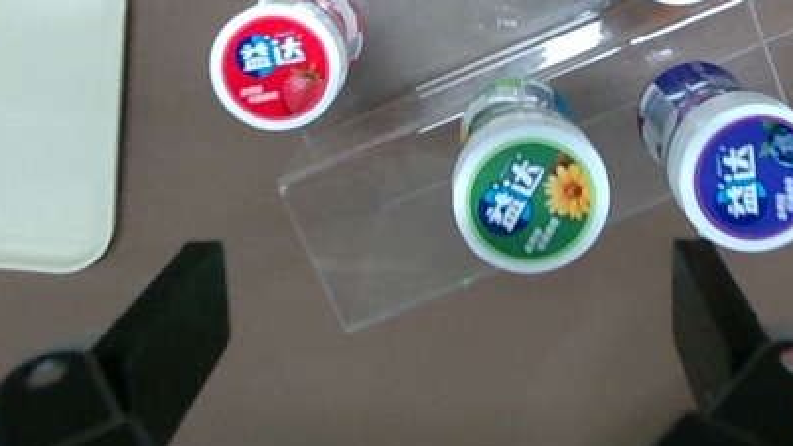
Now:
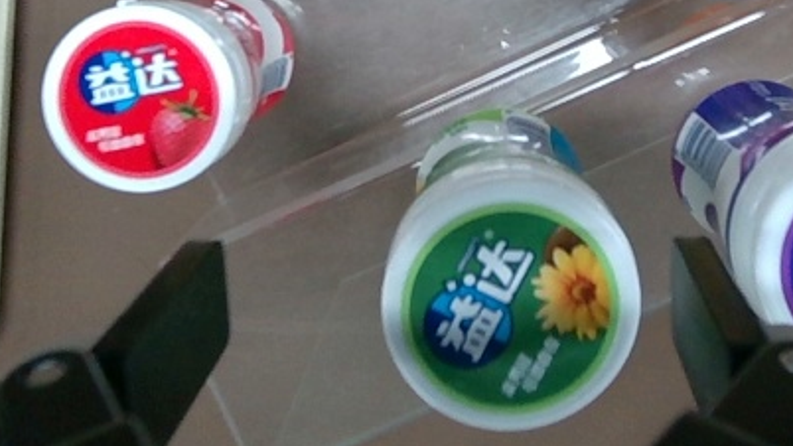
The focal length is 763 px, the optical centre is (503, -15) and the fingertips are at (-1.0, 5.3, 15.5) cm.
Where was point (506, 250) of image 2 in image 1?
[529, 166]
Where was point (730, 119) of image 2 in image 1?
[676, 87]
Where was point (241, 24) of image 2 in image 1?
[331, 12]
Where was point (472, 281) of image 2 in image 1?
[508, 183]
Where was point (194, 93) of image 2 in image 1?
[313, 64]
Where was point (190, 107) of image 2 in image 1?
[310, 74]
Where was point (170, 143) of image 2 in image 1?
[296, 97]
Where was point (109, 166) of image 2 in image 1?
[255, 113]
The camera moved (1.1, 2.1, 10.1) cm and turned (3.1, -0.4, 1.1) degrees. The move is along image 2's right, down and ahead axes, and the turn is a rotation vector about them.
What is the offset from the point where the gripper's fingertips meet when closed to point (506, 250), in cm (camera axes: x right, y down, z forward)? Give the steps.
In image 1: (529, 166)
Lens distortion: small
Without the rotation = (529, 166) rotated by (-3.1, 0.4, -1.1) degrees = (539, 210)
Shift in y = 210 - 250 = -40 px
Pixels from centre = 210 - (-15) = 225 px
Depth = (focal length * move down - pixels from centre * move ahead) / shift = (763 * 2.1 - 225 * 10.1) / (-40) = (1602.3 - 2272.5) / (-40) = -670.2 / (-40) = 16.8 cm
Right of the camera = (x - centre x) * depth / focal length = (506 - 503) * 16.8 / 763 = 0.1 cm
Down from the camera = (y - centre y) * depth / focal length = (250 - (-15)) * 16.8 / 763 = 5.8 cm
From the fingertips = (right, down, depth) - fingertips = (0.1, 5.8, 16.8) - (-1.0, 5.3, 15.5) = (1.1, 0.5, 1.3) cm
Between the fingers? maybe
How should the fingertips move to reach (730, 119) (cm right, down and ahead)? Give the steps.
In image 1: (676, 87)
Lens distortion: small
Without the rotation = (676, 87) rotated by (-3.1, 0.4, -1.1) degrees = (685, 126)
Shift in x = 685 - 730 = -45 px
Pixels from centre = 685 - 503 = 182 px
Depth = (focal length * move right - pixels from centre * move ahead) / shift = (763 * 1.1 - 182 * 10.1) / (-45) = (839.3 - 1838.2) / (-45) = -998.9 / (-45) = 22.2 cm
Right of the camera = (x - centre x) * depth / focal length = (730 - 503) * 22.2 / 763 = 6.6 cm
Down from the camera = (y - centre y) * depth / focal length = (119 - (-15)) * 22.2 / 763 = 3.9 cm
From the fingertips = (right, down, depth) - fingertips = (6.6, 3.9, 22.2) - (-1.0, 5.3, 15.5) = (7.6, -1.4, 6.7) cm
Between the fingers? no
